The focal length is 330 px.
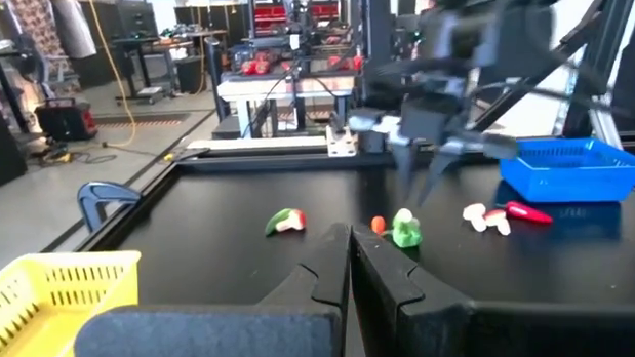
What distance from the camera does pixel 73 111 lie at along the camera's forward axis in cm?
344.3

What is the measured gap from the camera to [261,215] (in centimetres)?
45.2

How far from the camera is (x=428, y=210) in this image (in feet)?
1.455

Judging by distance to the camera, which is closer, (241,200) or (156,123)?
(241,200)

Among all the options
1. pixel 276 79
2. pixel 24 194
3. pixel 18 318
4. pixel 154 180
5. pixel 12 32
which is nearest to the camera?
pixel 18 318

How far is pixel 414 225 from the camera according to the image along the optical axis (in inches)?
15.12

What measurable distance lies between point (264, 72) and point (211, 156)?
3.769 feet

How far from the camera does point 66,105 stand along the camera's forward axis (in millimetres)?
3443

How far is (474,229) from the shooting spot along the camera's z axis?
39.8 cm

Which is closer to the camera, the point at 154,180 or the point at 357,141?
the point at 154,180

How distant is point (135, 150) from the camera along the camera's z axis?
3210mm

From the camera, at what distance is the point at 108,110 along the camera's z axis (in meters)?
4.474

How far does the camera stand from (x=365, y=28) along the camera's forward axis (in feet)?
1.700

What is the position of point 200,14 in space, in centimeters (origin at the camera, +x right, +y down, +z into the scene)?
(-151.6, -212.4, 432.4)

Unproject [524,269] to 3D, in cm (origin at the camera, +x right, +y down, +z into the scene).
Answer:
(21.0, 9.2, 33.1)

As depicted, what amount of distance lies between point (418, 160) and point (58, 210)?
2532mm

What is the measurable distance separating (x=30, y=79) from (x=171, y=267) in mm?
4400

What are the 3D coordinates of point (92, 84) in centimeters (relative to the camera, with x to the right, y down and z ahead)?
(-315.4, -131.9, 467.3)

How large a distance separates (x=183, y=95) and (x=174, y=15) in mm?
1280

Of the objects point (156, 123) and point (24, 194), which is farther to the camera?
point (156, 123)

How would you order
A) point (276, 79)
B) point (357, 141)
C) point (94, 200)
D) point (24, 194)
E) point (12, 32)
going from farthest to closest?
1. point (12, 32)
2. point (24, 194)
3. point (276, 79)
4. point (357, 141)
5. point (94, 200)

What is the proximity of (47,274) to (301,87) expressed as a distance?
1.370 meters

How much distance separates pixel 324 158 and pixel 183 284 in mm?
330
